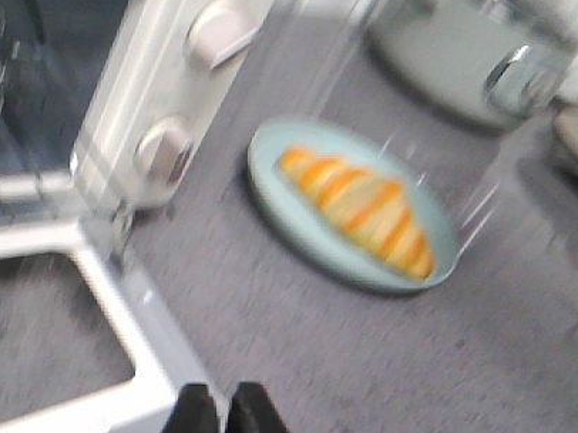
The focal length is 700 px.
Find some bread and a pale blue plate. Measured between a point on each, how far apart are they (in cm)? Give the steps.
Bread: at (362, 202), depth ≈ 57.5 cm
Pale blue plate: at (289, 212), depth ≈ 53.7 cm
Offset across the image ≈ 6.4 cm
Depth offset = 57.5 - 53.7 = 3.8 cm
Distance = √(offset across the image² + depth offset²) = √(6.4² + 3.8²) = 7.4 cm
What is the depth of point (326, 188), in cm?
56.8
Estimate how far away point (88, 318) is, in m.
0.380
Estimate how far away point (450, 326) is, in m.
0.531
